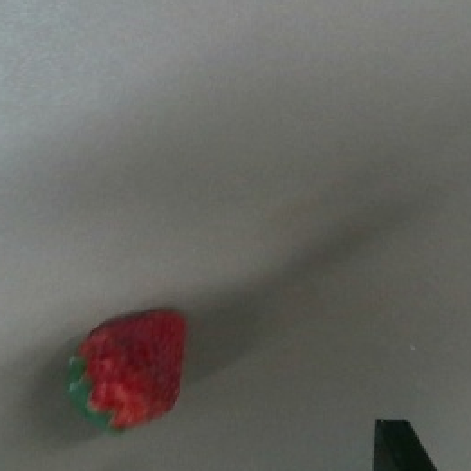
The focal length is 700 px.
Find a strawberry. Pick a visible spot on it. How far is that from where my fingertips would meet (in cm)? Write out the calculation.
Where the fingertips would meet: at (169, 434), depth ≈ 16.4 cm
Strawberry: at (125, 370), depth ≈ 19.4 cm
Ahead = object depth - fingertip depth = 19.4 - 16.4 = 3.0 cm
Right of the fingertips ≈ -1.4 cm
Down from the fingertips ≈ -0.7 cm
Distance = √(ahead² + right² + down²) = √(3.0² + (-1.4)² + (-0.7)²) = 3.4 cm
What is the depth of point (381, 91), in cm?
22.1
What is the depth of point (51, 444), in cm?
21.9
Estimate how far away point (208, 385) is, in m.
0.22
